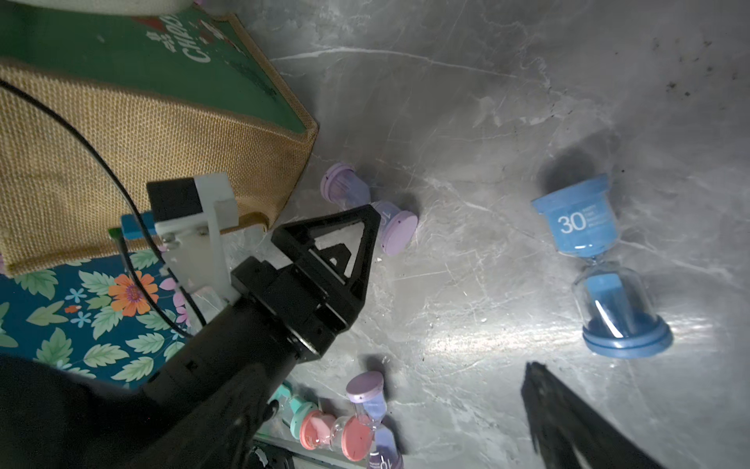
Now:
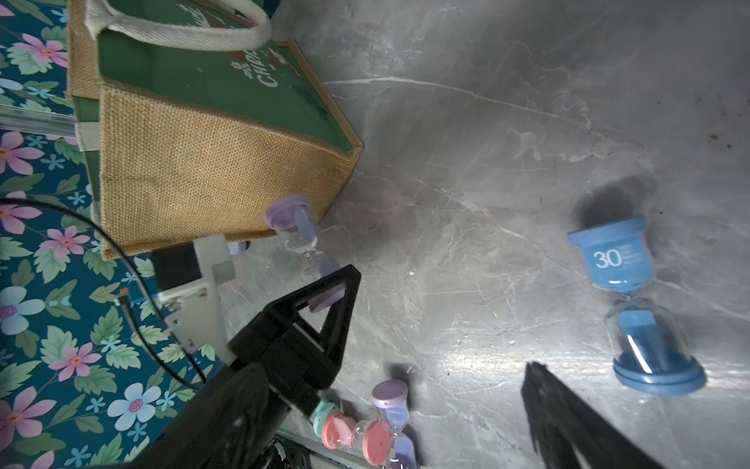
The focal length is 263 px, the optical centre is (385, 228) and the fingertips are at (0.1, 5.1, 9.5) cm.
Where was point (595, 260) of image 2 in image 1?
[560, 226]
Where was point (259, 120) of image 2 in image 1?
[186, 100]
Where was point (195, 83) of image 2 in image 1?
[94, 55]
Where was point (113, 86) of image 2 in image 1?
out of view
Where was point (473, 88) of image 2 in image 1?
[428, 53]
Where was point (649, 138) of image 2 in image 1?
[608, 92]
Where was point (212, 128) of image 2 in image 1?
[125, 110]
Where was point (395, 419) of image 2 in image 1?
[372, 412]
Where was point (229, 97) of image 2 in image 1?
[143, 73]
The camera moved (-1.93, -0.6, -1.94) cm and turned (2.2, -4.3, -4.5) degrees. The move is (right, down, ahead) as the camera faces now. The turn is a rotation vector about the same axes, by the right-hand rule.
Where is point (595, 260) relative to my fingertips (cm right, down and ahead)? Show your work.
In image 1: (560, 226)
Lens distortion: small
Without the rotation = (560, 226) rotated by (-2.2, 4.3, 4.5) degrees = (589, 252)
Parallax in y = 252 - 260 = -8 px, too small to triangulate
Depth ≈ 17.6 cm
Right of the camera = (x - centre x) * depth / focal length = (595 - 385) * 17.6 / 263 = 14.1 cm
Down from the camera = (y - centre y) * depth / focal length = (260 - 228) * 17.6 / 263 = 2.1 cm
From the fingertips = (right, down, depth) - fingertips = (14.1, 2.1, 17.6) - (0.1, 5.1, 9.5) = (14.0, -3.0, 8.1) cm
Between the fingers? no
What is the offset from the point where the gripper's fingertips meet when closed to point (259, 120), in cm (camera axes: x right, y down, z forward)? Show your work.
In image 1: (186, 100)
Lens distortion: small
Without the rotation = (186, 100) rotated by (-2.2, 4.3, 4.5) degrees = (228, 105)
Parallax in x = 228 - 259 = -31 px
Pixels from centre = 228 - 385 = -157 px
Depth = (focal length * move right - pixels from centre * move ahead) / parallax = (263 * (-1.93) - (-157) * (-1.94)) / (-31) = (-507.59 - 304.58) / (-31) = -812.17 / (-31) = 26.2 cm
Right of the camera ≈ -12.6 cm
Down from the camera ≈ -10.1 cm
From the fingertips = (right, down, depth) - fingertips = (-12.6, -10.1, 26.2) - (0.1, 5.1, 9.5) = (-12.7, -15.2, 16.7) cm
Between the fingers? no
